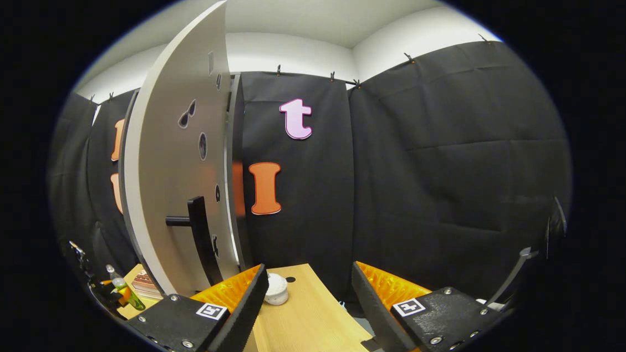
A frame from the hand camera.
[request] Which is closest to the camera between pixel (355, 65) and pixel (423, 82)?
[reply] pixel (423, 82)
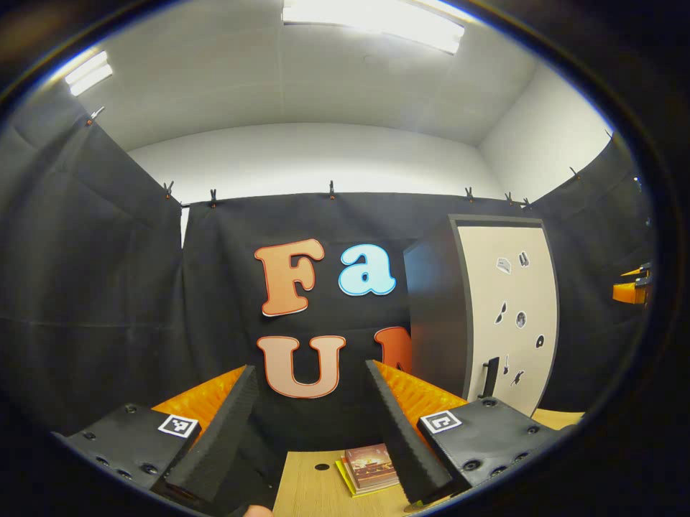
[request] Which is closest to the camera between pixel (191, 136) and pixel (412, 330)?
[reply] pixel (412, 330)
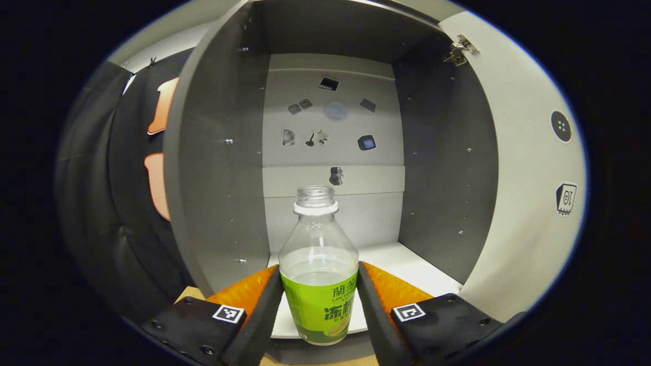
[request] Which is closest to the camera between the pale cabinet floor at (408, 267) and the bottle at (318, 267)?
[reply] bottle
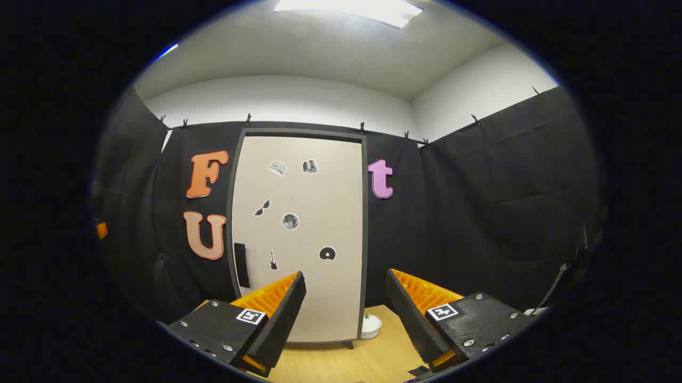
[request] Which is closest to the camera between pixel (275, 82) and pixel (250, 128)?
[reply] pixel (250, 128)
